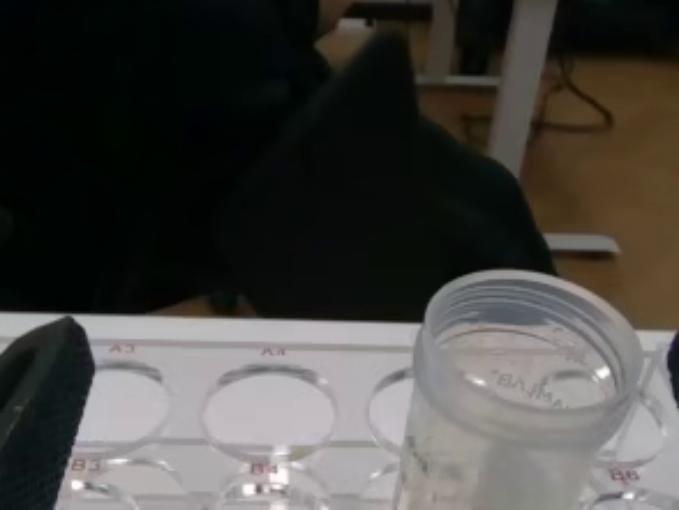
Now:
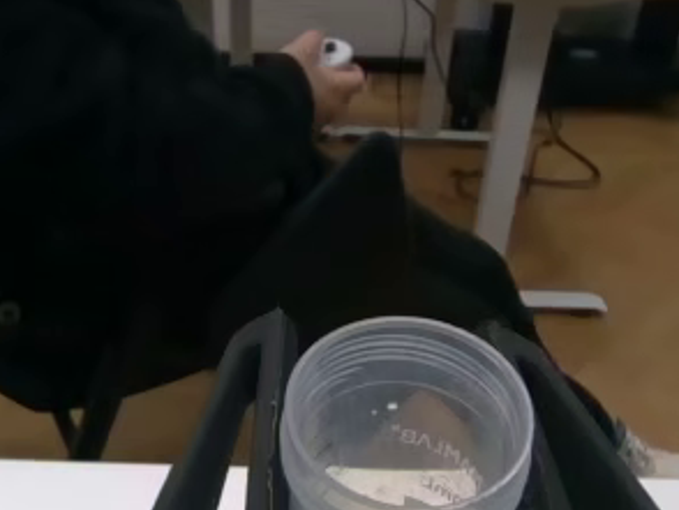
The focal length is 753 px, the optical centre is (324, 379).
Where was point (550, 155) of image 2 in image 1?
[561, 100]
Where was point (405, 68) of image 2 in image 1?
[412, 14]
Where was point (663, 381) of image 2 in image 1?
[678, 323]
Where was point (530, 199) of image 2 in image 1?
[540, 144]
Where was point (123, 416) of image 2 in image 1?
hidden
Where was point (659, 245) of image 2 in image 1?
[673, 189]
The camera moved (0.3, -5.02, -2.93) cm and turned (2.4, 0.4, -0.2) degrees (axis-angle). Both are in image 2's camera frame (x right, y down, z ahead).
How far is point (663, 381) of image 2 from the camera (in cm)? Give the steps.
Same point in image 1: (678, 323)
Lens distortion: small
Without the rotation = (678, 323) rotated by (-2.4, -0.4, 0.2) degrees = (671, 356)
Parallax in y = 356 − 381 = -25 px
Pixels from centre = 356 − 379 = -23 px
Depth = (focal length × move down − pixels from centre × move ahead) / parallax = (753 × (-5.02) − (-23) × (-2.93)) / (-25) = (-3780.06 − 67.39) / (-25) = -3847.45 / (-25) = 153.9 cm
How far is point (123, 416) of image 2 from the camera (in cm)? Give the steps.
Same point in image 1: hidden, so can't triangulate
Depth by eye ≈ 138.8 cm
